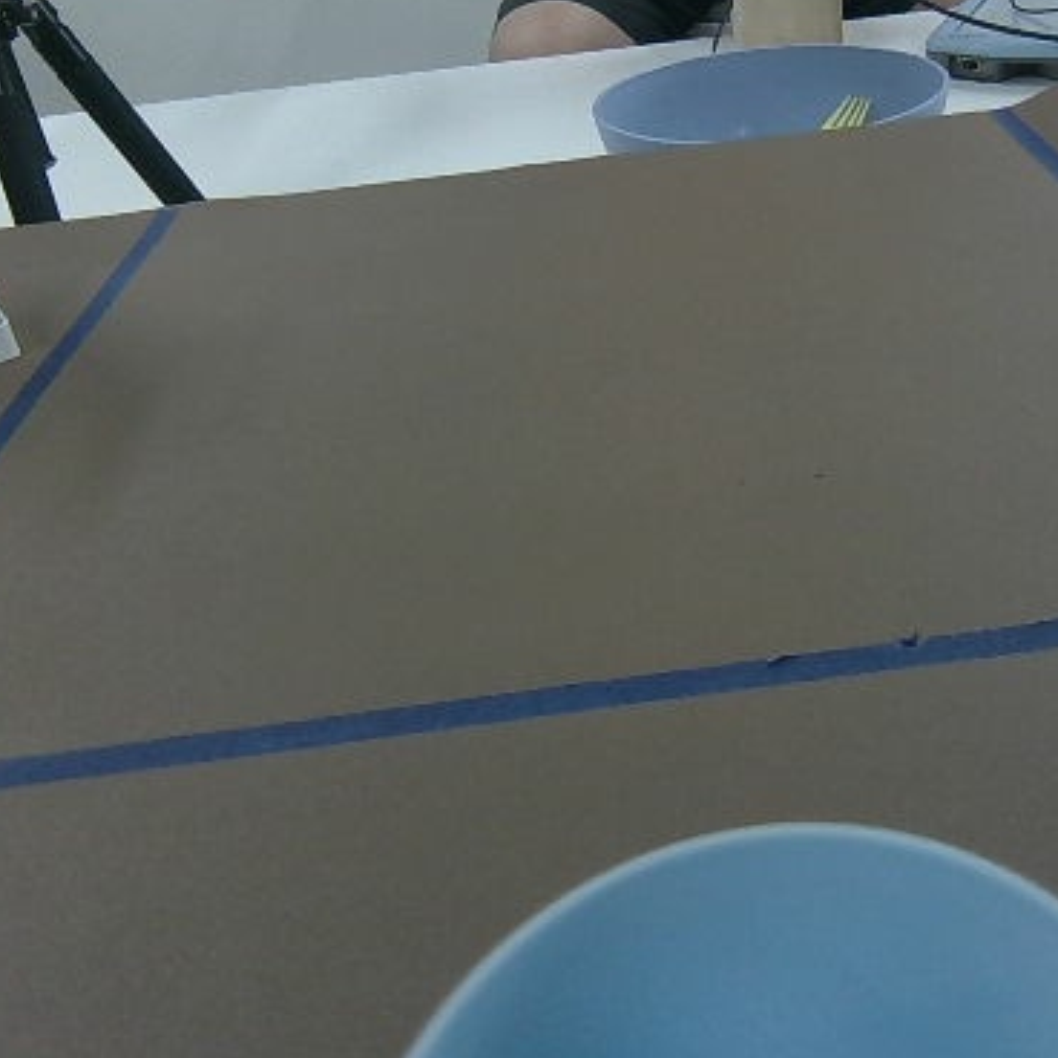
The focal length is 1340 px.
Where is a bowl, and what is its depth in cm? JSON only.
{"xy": [766, 90], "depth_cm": 81.9}
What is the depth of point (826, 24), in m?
1.191
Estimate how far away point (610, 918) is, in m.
0.161
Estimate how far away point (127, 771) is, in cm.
29.4
